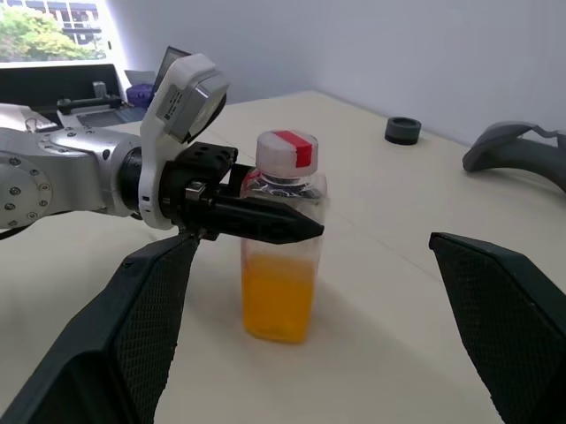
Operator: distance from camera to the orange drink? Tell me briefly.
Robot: Approximately 253 mm.
